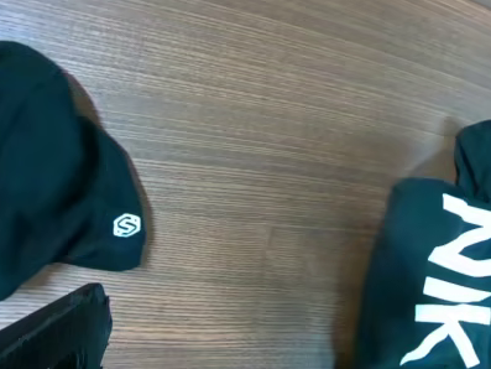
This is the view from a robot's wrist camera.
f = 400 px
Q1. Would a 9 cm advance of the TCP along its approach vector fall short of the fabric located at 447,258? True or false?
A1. True

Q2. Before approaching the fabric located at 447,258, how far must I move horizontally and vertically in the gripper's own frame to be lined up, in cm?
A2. The sideways and vertical offset from the gripper's axis to the fabric located at 447,258 is 12.0 cm to the right and 15.0 cm down.

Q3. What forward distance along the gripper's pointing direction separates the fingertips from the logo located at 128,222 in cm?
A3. Projected onto the approach axis, the distance from the fingertips to the logo located at 128,222 comes to 16.7 cm.

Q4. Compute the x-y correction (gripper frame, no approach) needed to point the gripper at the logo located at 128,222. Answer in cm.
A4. The sideways and vertical offset from the gripper's axis to the logo located at 128,222 is 12.7 cm to the left and 9.2 cm down.

